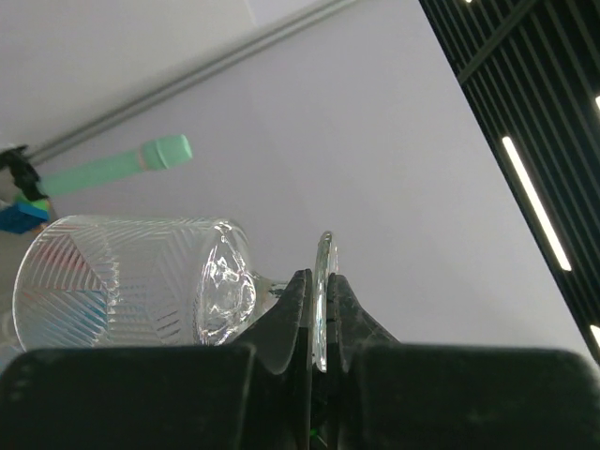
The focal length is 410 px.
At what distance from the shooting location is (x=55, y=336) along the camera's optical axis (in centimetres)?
15.9

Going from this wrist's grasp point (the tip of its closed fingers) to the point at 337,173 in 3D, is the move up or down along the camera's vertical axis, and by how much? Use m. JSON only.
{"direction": "up", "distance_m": 0.132}

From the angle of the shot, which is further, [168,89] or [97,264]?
[168,89]

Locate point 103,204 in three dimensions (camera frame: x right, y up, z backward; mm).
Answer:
(-445, 46, -945)

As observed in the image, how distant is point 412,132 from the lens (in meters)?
0.877

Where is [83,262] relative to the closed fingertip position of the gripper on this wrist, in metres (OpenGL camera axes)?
(-0.090, 0.004, -0.013)

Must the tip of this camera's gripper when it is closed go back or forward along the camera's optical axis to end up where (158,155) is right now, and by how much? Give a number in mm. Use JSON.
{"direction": "forward", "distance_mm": 424}

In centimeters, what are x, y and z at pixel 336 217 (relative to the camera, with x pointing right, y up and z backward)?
(8.1, 1.6, -89.7)

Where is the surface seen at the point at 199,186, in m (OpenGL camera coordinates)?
(-0.224, 0.087, -0.924)

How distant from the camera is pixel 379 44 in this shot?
0.878 metres

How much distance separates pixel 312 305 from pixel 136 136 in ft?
3.069

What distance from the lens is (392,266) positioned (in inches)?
35.00

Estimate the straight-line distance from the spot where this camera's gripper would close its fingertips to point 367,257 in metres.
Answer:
0.760

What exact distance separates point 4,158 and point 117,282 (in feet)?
1.683

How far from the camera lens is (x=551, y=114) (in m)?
2.355

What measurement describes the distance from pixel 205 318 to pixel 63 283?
55 mm

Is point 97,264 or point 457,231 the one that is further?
point 457,231

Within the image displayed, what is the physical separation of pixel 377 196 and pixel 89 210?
65.1cm

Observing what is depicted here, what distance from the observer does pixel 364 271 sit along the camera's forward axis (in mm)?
895

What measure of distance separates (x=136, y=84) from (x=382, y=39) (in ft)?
1.751

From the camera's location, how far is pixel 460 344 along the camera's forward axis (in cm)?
88.0

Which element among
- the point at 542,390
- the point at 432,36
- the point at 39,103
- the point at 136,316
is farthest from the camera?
the point at 432,36

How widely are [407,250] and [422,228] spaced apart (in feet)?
0.196

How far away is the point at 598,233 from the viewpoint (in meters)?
2.371

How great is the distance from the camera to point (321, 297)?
0.365 feet

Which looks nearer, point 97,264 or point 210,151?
point 97,264

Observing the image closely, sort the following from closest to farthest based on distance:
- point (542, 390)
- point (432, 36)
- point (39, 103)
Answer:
point (542, 390), point (39, 103), point (432, 36)
